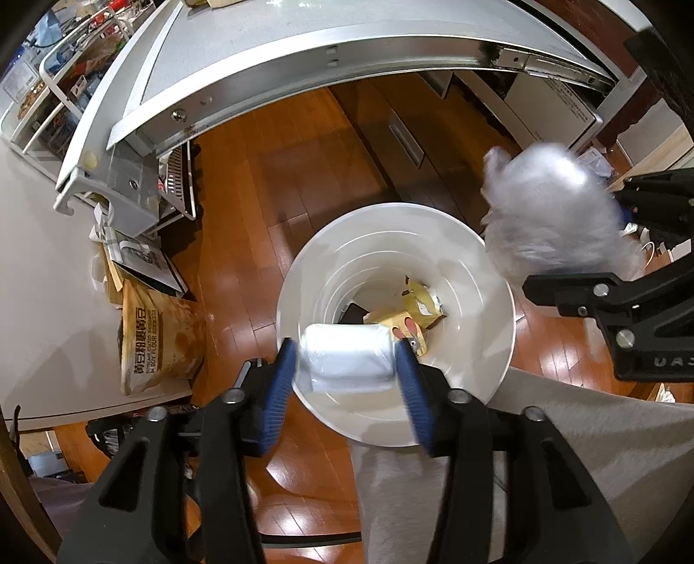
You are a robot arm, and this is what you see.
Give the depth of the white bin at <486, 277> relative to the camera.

Approximately 30.7 centimeters.

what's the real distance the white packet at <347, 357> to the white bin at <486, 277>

Roughly 27.0 centimeters.

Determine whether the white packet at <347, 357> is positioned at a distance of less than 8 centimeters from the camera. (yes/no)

no

